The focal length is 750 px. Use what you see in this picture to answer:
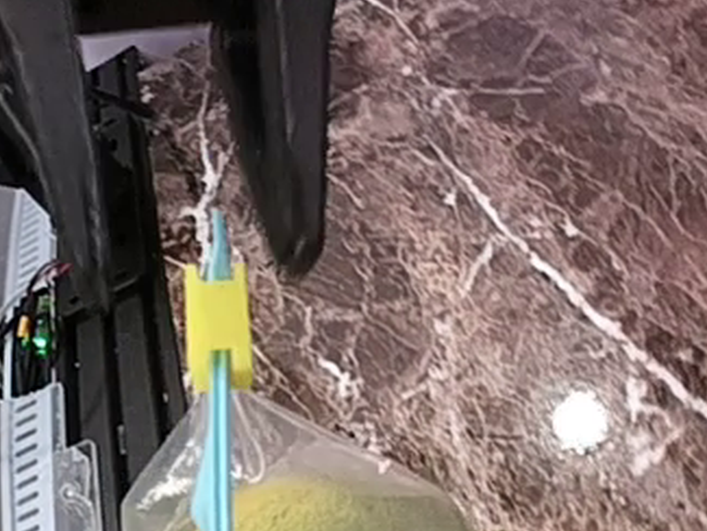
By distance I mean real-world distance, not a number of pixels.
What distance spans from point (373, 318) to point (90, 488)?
17.4 centimetres

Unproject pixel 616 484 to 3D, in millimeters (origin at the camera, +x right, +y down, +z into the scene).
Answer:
(108, 86, 281)

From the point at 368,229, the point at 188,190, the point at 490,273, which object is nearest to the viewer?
the point at 490,273

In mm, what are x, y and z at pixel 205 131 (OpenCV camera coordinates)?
(-106, -98, 528)

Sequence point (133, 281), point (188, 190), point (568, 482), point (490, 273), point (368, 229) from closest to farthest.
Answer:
1. point (568, 482)
2. point (490, 273)
3. point (368, 229)
4. point (133, 281)
5. point (188, 190)

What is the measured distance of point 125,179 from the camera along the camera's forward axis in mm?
506

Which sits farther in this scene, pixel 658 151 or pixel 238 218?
pixel 238 218

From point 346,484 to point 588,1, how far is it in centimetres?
43.1

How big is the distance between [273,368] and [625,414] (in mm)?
176

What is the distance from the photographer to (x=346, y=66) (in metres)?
0.51

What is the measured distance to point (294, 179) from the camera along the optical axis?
4.54 inches

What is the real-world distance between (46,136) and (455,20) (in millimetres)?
443

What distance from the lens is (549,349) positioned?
32.9cm

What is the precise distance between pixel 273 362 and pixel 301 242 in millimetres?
268

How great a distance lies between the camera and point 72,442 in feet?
1.28

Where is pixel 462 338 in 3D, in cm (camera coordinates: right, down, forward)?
(5.2, 3.4, 34.9)

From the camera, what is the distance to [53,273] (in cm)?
48.3

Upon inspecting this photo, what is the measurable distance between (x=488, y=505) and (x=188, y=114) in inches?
14.92

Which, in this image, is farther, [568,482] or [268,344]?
[268,344]

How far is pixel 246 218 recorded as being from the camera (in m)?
0.45

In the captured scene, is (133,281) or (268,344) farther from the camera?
(133,281)

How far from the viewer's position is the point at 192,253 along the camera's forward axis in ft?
1.49

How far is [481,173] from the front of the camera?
40.7 centimetres
